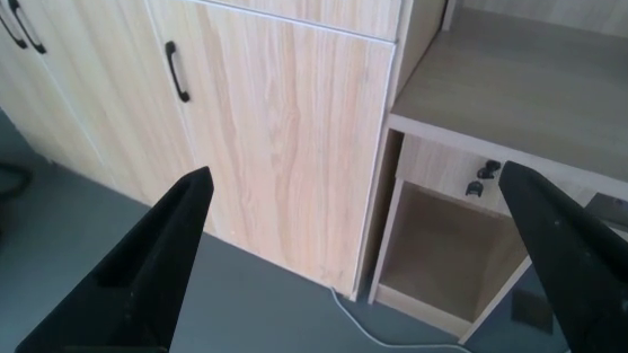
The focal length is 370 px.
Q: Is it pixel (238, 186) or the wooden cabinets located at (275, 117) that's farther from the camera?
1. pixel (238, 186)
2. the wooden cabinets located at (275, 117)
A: 1. pixel (238, 186)
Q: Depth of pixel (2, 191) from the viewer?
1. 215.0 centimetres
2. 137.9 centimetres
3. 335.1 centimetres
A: 2. 137.9 centimetres
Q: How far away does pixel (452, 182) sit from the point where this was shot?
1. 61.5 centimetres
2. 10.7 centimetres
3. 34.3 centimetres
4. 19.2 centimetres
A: 1. 61.5 centimetres
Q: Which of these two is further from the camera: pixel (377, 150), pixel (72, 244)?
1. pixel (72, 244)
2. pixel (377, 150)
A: 1. pixel (72, 244)
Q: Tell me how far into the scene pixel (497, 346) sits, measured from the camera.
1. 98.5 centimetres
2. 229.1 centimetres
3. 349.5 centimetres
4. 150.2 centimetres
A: 1. 98.5 centimetres
